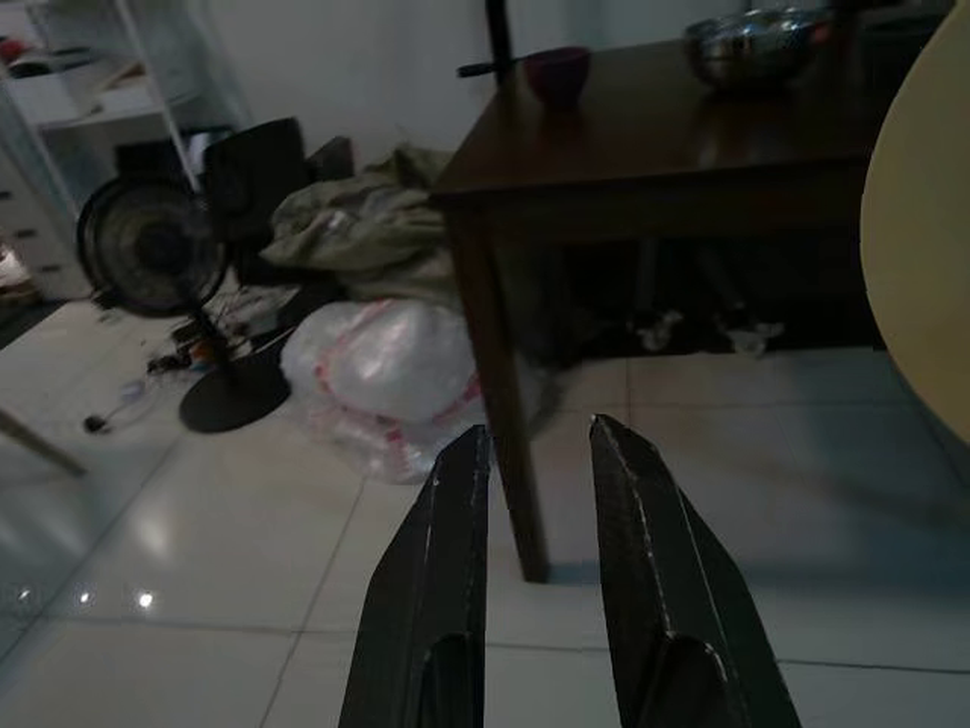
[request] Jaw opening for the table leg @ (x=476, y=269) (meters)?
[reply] 0.045 meters
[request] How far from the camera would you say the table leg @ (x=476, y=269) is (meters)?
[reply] 0.661 meters
